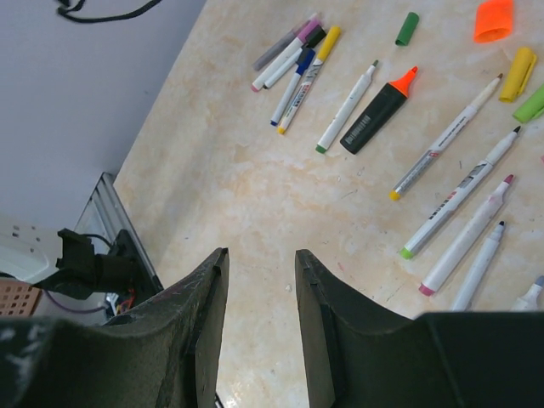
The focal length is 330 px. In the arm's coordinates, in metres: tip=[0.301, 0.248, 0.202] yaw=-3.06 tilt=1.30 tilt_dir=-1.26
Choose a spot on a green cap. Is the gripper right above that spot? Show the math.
Green cap: at (412, 19)
Going straight down, the gripper lands at: (403, 287)
Error right in the image: about 0.050 m
Error up in the image: about 0.258 m
Image right, in the arm's axes = (cos(yaw), sin(yaw)) = (cos(-3.06), sin(-3.06)) = (-0.997, -0.082)
Image up, in the arm's axes = (-sin(yaw), cos(yaw)) = (0.082, -0.997)
Move = error right * image right + error up * image up = 0.050 * (-0.997, -0.082) + 0.258 * (0.082, -0.997) = (-0.029, -0.261) m
New position = tip + move = (0.301, 0.248) + (-0.029, -0.261) = (0.272, -0.013) m
Length of the move = sqrt((-0.029)^2 + (-0.261)^2) = 0.263 m
Lined up (within 0.02 m)? 0.263 >= 0.02, so no
